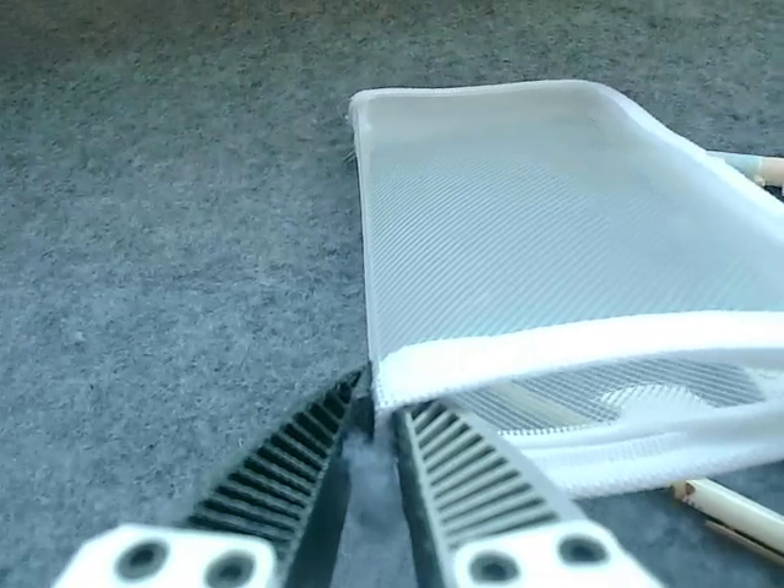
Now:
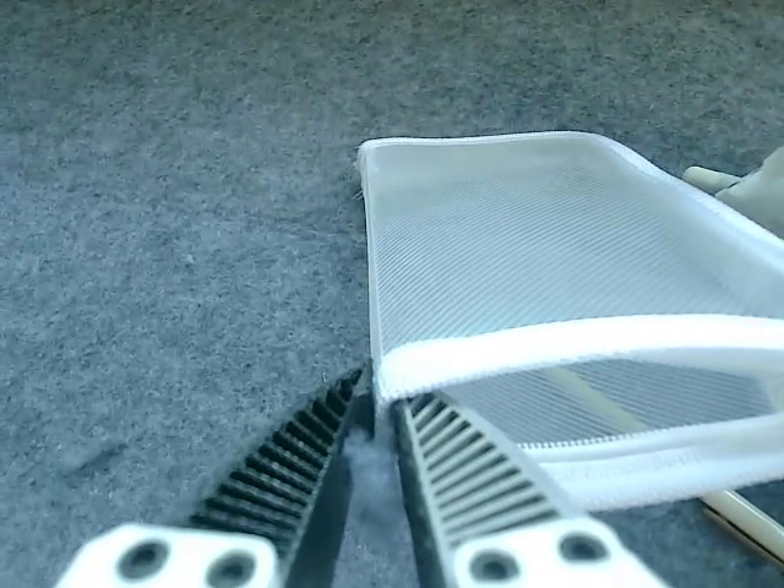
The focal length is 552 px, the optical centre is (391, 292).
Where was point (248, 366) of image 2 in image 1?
[150, 449]
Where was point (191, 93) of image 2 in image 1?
[79, 164]
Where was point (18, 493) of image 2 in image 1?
out of view
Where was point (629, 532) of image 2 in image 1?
hidden
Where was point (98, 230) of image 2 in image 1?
out of view
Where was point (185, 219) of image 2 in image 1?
[74, 295]
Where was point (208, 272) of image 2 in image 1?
[101, 348]
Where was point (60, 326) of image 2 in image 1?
out of view
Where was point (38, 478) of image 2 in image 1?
out of view
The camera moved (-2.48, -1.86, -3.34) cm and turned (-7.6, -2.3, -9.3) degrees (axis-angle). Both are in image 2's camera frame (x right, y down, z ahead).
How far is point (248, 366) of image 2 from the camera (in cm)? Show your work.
Same point in image 1: (150, 449)
Lens distortion: small
With the camera's turn undone = (150, 449) rotated by (7.6, 2.3, 9.3) degrees = (166, 334)
Parallax in x = 166 - 248 = -82 px
Pixels from centre = 166 - 391 = -225 px
Depth = (focal length * move right - pixels from centre * move ahead) / parallax = (552 * (-2.48) - (-225) * (-3.34)) / (-82) = (-1368.96 - 751.5) / (-82) = -2120.46 / (-82) = 25.9 cm
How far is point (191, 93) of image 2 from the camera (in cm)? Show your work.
Same point in image 1: (79, 164)
Lens distortion: small
With the camera's turn undone = (79, 164) rotated by (7.6, 2.3, 9.3) degrees = (125, 39)
Parallax in x = 125 - 191 = -66 px
Pixels from centre = 125 - 391 = -266 px
Depth = (focal length * move right - pixels from centre * move ahead) / parallax = (552 * (-2.48) - (-266) * (-3.34)) / (-66) = (-1368.96 - 888.44) / (-66) = -2257.4 / (-66) = 34.2 cm
